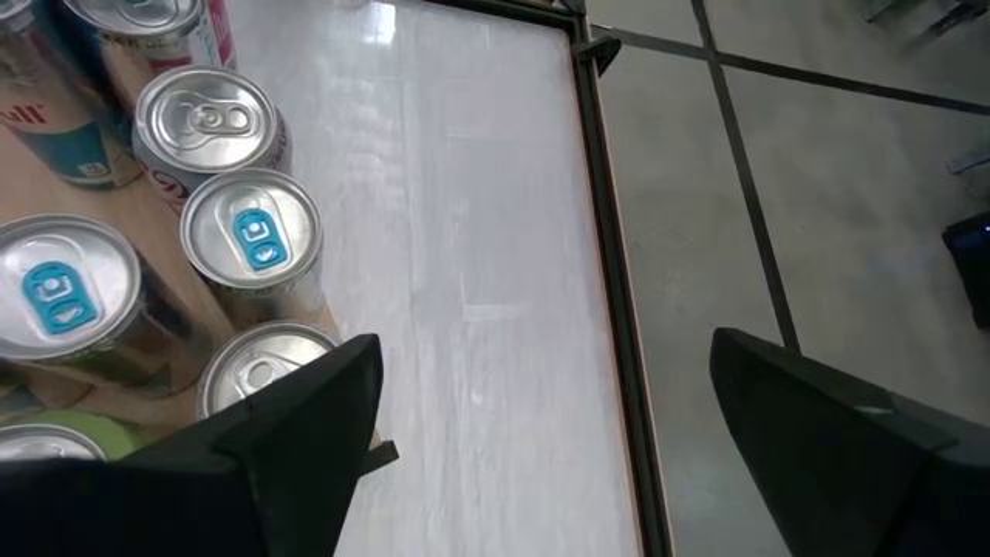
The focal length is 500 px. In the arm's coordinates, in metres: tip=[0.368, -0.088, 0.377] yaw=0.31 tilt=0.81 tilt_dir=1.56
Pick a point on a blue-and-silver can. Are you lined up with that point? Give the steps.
Blue-and-silver can: at (59, 116)
Going straight down, the gripper lands at: (371, 457)
Offset right in the picture ≈ -0.182 m
Offset up in the picture ≈ 0.137 m
Picture right, in the arm's axes = (cos(yaw), sin(yaw)) = (cos(0.31), sin(0.31)) = (0.952, 0.305)
Picture up, in the arm's axes = (-sin(yaw), cos(yaw)) = (-0.305, 0.952)
Move = offset right × picture right + offset up × picture up = -0.182 × (0.952, 0.305) + 0.137 × (-0.305, 0.952) = (-0.215, 0.075) m
Target = tip + move = (0.368, -0.088) + (-0.215, 0.075) = (0.153, -0.013) m
Length of the move = √((-0.215)² + 0.075²) = 0.228 m
Lined up (within 0.02 m)? 0.228 ≥ 0.02, so no
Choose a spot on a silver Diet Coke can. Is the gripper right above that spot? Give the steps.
Silver Diet Coke can: at (152, 36)
Going straight down, the gripper lands at: (371, 457)
Offset right in the picture ≈ -0.136 m
Offset up in the picture ≈ 0.154 m
Picture right, in the arm's axes = (cos(yaw), sin(yaw)) = (cos(0.31), sin(0.31)) = (0.952, 0.305)
Picture up, in the arm's axes = (-sin(yaw), cos(yaw)) = (-0.305, 0.952)
Move = offset right × picture right + offset up × picture up = -0.136 × (0.952, 0.305) + 0.154 × (-0.305, 0.952) = (-0.176, 0.105) m
Target = tip + move = (0.368, -0.088) + (-0.176, 0.105) = (0.192, 0.017) m
Length of the move = √((-0.176)² + 0.105²) = 0.205 m
Lined up (within 0.02 m)? 0.205 ≥ 0.02, so no
